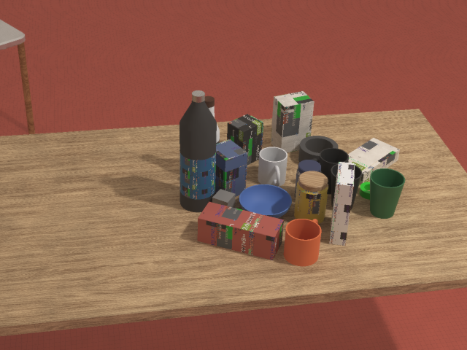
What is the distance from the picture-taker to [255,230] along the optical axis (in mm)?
1853

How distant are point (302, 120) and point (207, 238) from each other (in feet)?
1.634

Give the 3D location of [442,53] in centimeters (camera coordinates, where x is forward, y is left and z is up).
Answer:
(434.8, -112.1, 65.1)

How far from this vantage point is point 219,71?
13.406 feet

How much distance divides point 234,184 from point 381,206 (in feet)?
1.216

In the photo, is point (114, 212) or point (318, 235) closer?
point (318, 235)

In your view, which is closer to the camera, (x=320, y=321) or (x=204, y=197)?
(x=204, y=197)

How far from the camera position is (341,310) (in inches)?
105.59

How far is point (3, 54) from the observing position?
417.2 centimetres

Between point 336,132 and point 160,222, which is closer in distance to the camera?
point 160,222

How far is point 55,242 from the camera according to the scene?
1901 millimetres

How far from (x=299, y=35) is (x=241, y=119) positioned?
241.9 centimetres

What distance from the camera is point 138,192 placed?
81.78 inches

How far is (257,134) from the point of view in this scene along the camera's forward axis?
2172 millimetres

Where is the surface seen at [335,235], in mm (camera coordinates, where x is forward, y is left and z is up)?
(1913, -240, -144)

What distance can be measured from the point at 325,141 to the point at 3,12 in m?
2.963

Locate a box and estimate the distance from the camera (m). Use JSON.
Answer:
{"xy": [373, 157], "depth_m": 2.183}

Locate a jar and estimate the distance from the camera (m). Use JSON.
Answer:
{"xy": [311, 196], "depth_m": 1.930}

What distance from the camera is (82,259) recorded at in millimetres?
1854
